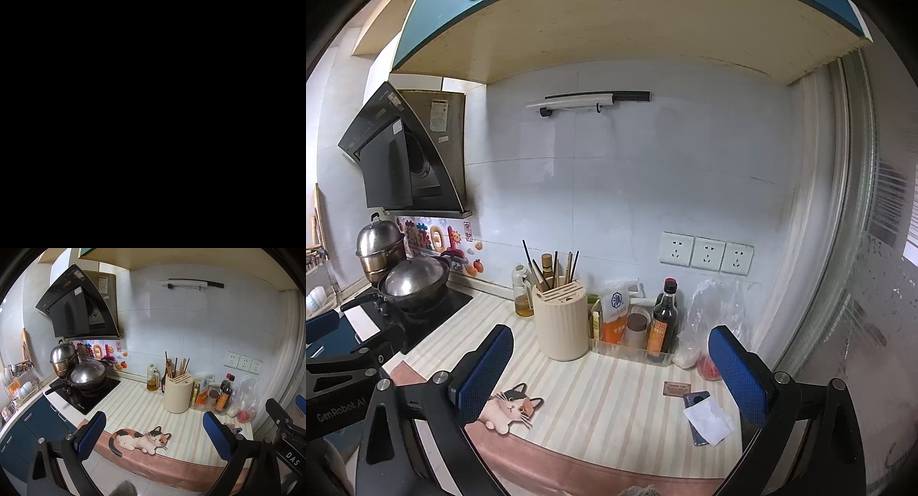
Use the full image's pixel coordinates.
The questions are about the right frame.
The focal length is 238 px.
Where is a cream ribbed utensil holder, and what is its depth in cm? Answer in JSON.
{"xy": [561, 322], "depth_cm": 57.4}
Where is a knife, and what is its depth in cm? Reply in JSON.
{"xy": [591, 102], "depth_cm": 49.8}
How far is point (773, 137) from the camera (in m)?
0.449
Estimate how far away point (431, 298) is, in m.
0.667
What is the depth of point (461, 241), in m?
0.851
